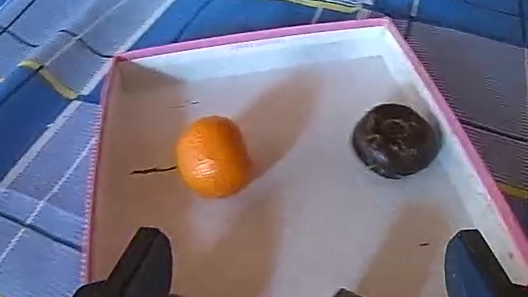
**How broad is the dark brown fruit at (394, 139)? Use centimetres. Use a full sentence.**
The true width of the dark brown fruit at (394, 139) is 4 centimeters.

